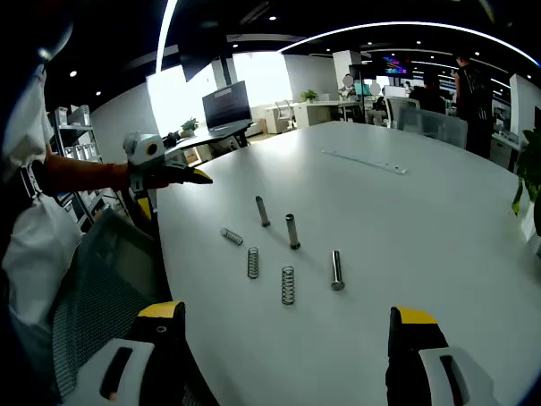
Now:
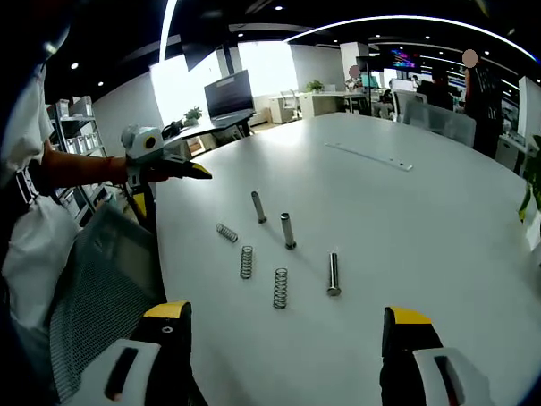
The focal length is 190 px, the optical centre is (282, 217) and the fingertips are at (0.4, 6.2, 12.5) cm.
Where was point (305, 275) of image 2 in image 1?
[309, 274]
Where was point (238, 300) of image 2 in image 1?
[245, 299]
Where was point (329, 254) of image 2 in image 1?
[331, 252]
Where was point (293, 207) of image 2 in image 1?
[294, 210]
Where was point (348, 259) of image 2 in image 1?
[349, 257]
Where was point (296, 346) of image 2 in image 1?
[304, 340]
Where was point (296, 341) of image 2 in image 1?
[304, 335]
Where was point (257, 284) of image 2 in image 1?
[264, 283]
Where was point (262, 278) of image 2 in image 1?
[268, 277]
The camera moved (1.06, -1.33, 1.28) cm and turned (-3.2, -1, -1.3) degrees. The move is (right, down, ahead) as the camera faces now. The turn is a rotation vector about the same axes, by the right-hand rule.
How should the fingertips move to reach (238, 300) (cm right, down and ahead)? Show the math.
In image 1: (245, 299)
Lens distortion: too large to triangulate
Depth ~ 22.2 cm
Right of the camera ~ -5.6 cm
Down from the camera ~ 10.7 cm
Offset = (right, down, depth) - fingertips = (-5.6, 10.7, 22.2) - (0.4, 6.2, 12.5) = (-6.0, 4.5, 9.7) cm
Between the fingers? no
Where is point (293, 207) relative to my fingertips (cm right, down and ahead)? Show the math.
In image 1: (294, 210)
Lens distortion: small
Without the rotation = (294, 210) rotated by (3.2, 1, 1.3) degrees = (298, 200)
Parallax in y = 200 - 207 = -7 px, too small to triangulate
Depth ~ 35.5 cm
Right of the camera ~ 2.2 cm
Down from the camera ~ -1.8 cm
Offset = (right, down, depth) - fingertips = (2.2, -1.8, 35.5) - (0.4, 6.2, 12.5) = (1.8, -8.0, 23.0) cm
Between the fingers? no
